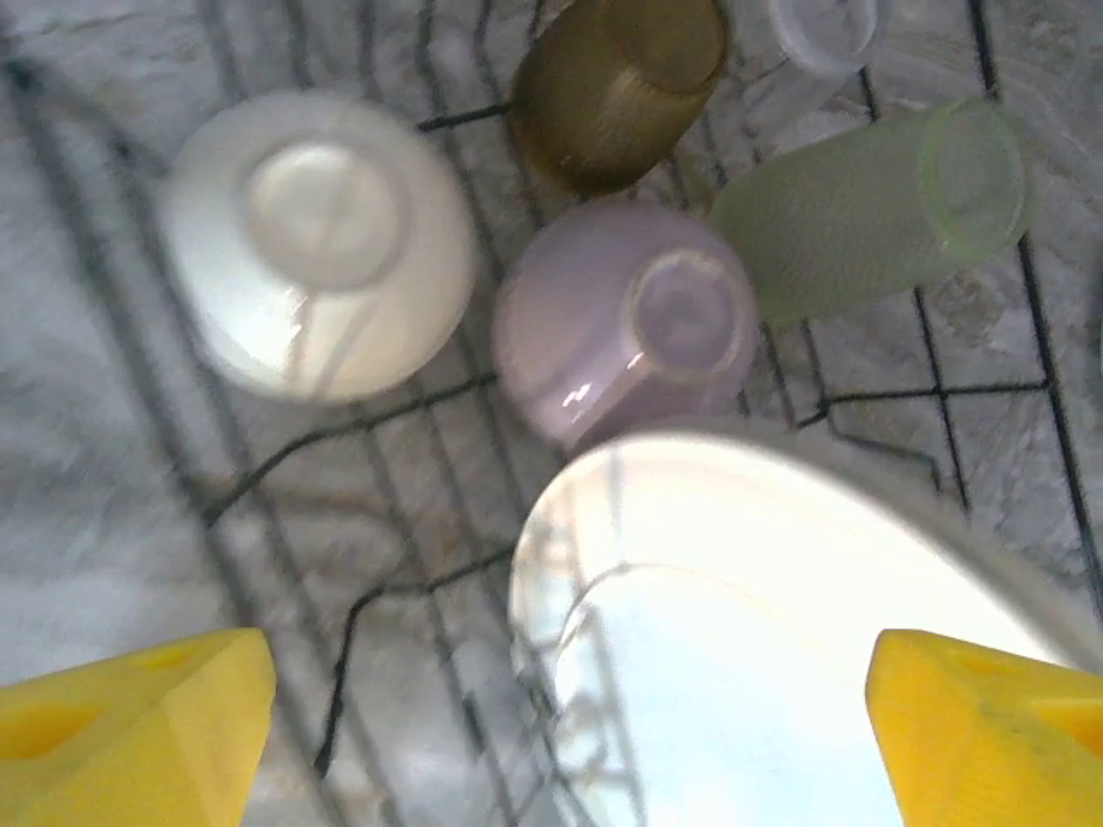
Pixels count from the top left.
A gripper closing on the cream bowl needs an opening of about 99 mm.
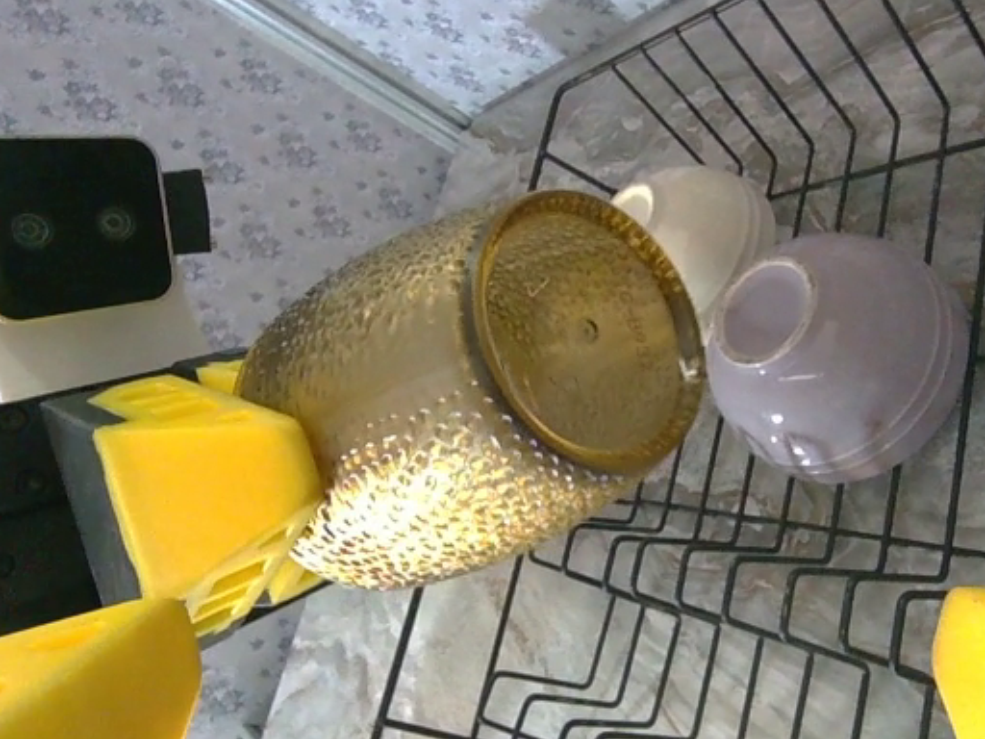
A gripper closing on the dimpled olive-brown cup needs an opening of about 71 mm.
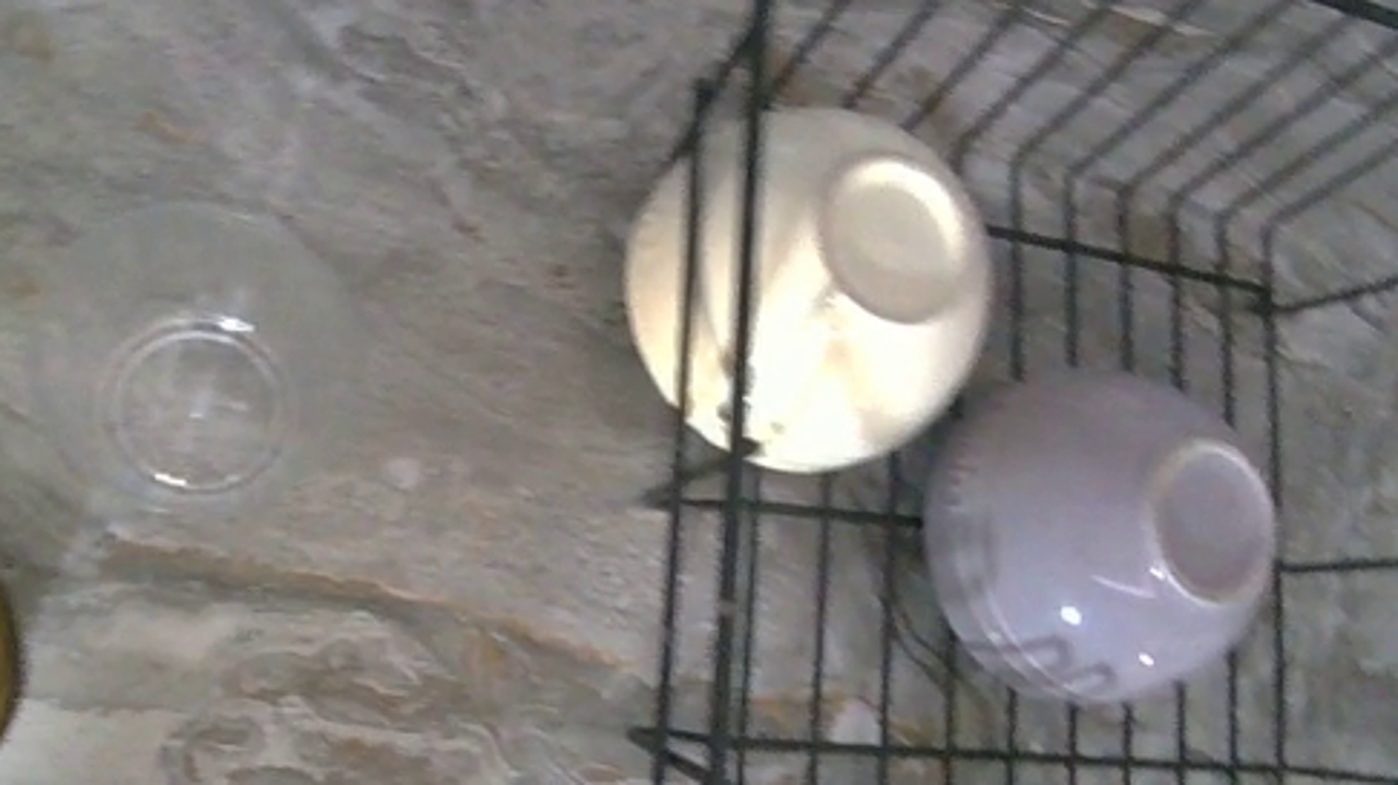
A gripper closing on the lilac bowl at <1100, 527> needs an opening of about 103 mm.
